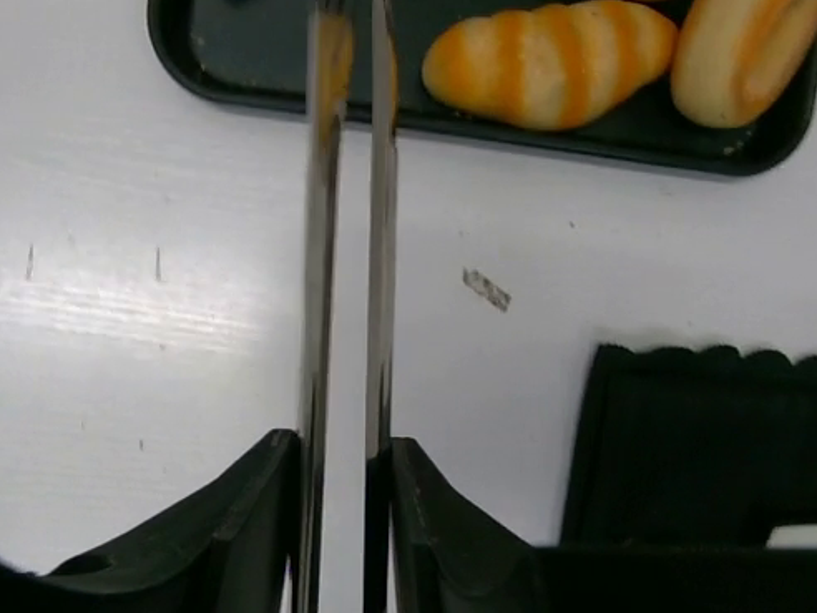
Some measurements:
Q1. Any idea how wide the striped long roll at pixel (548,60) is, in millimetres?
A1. 58 mm

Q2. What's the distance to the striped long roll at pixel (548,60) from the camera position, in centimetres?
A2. 30.9 cm

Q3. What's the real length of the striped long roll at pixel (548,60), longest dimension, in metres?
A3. 0.126 m

